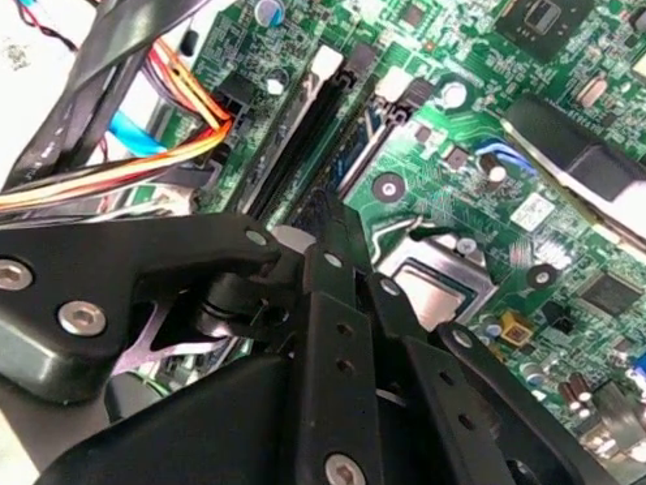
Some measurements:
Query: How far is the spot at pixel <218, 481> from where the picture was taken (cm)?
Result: Its depth is about 6.3 centimeters.
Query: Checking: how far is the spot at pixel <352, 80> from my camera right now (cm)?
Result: I'd estimate 15.6 centimeters.
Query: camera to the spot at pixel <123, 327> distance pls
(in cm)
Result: Close to 7.5 centimeters.
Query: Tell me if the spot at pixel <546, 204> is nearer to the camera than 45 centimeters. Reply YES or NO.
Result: YES
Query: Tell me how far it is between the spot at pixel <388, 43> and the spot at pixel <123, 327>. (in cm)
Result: Around 12.9 centimeters.
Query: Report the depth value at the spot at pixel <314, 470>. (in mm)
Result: It's about 63 millimeters away.
